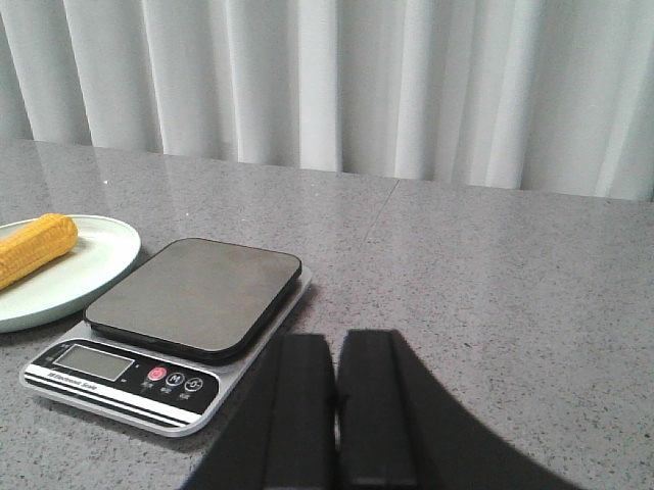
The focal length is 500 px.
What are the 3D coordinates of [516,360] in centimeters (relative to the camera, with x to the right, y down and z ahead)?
(14.7, 9.8, 38.8)

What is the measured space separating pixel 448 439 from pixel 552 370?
1.148 feet

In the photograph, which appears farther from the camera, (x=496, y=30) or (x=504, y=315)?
(x=496, y=30)

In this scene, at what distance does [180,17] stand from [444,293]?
0.586 m

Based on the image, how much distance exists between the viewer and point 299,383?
89 mm

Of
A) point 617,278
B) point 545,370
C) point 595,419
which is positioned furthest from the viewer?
point 617,278

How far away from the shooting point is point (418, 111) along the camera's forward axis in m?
0.699

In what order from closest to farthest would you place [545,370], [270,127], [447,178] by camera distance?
[545,370]
[447,178]
[270,127]

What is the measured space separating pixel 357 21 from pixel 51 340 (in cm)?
53.4

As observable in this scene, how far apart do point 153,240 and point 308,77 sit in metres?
0.330

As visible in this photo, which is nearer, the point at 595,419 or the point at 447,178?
the point at 595,419

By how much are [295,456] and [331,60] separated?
68.4 cm

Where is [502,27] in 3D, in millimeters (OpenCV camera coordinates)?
(221, -256, 630)

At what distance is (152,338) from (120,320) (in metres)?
0.036

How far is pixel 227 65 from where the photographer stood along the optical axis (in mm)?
776

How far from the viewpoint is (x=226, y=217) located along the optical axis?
2.047 feet

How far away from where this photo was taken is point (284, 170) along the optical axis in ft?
2.540

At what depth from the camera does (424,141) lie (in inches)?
28.38

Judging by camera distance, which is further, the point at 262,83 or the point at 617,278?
the point at 262,83

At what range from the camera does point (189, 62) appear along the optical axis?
0.801 meters

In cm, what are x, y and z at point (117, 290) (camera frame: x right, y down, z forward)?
(-17.0, 4.7, 41.4)

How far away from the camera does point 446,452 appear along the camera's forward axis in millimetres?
69

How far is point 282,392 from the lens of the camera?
87mm
